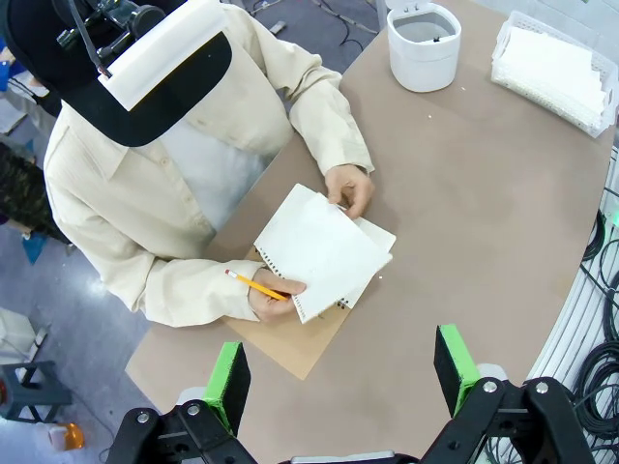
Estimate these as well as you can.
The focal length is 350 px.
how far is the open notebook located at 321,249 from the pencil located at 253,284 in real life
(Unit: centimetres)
Around 12.5 cm.

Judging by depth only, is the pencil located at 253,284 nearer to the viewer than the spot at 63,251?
Yes.

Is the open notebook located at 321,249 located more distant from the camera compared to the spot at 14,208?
No.

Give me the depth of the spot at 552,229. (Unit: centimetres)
Around 51.1 cm.

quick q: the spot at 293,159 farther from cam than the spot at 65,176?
Yes.

